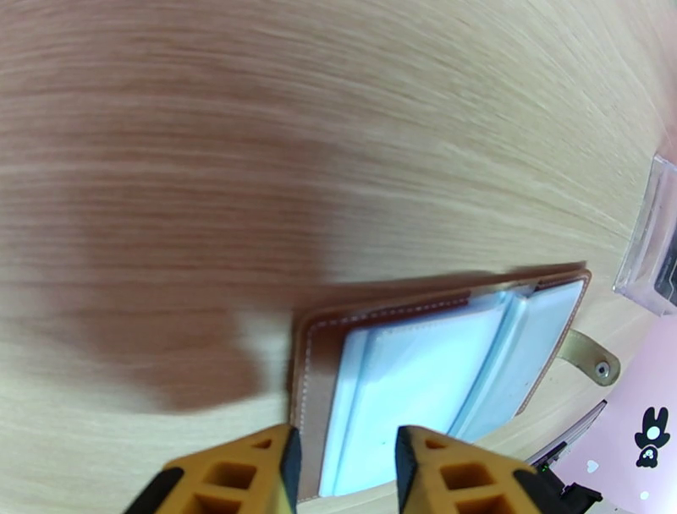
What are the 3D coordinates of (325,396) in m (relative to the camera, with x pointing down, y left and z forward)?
(0.039, 0.005, 0.101)

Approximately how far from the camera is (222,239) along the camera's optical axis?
7.4cm

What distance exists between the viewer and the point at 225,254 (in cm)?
7.6

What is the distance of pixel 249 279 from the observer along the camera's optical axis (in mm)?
81

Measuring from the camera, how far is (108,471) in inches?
3.52

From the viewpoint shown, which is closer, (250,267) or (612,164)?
(250,267)

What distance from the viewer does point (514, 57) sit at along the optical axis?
81 mm

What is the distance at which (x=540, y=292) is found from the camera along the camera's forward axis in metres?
0.126

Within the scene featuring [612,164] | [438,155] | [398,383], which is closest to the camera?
[438,155]

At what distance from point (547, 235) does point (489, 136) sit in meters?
0.059

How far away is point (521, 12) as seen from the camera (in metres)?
0.074

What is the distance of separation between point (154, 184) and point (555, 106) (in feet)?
0.402

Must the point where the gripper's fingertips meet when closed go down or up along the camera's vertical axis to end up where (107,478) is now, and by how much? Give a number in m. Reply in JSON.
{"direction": "down", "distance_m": 0.033}

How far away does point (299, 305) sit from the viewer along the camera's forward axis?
90mm

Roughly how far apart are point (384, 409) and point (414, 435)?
0.032m

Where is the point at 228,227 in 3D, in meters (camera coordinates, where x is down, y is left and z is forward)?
(-0.008, 0.024, 0.073)

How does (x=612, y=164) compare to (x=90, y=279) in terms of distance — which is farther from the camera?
(x=612, y=164)

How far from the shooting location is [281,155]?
71 millimetres

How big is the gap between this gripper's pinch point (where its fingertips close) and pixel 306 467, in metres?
0.040

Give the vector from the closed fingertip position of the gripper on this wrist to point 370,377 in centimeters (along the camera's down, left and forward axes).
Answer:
(-1.5, -0.6, 1.0)

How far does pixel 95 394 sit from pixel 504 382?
157 mm

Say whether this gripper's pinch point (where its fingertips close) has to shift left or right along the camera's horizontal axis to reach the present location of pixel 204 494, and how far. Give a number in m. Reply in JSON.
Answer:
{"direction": "left", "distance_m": 0.030}

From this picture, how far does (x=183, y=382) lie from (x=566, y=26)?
170 millimetres

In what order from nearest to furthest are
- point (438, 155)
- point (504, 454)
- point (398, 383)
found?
point (438, 155)
point (398, 383)
point (504, 454)

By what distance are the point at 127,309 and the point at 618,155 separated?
0.684ft

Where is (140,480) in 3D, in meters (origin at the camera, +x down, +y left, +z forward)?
(0.082, 0.077, 0.097)

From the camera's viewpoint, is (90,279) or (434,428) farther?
(434,428)
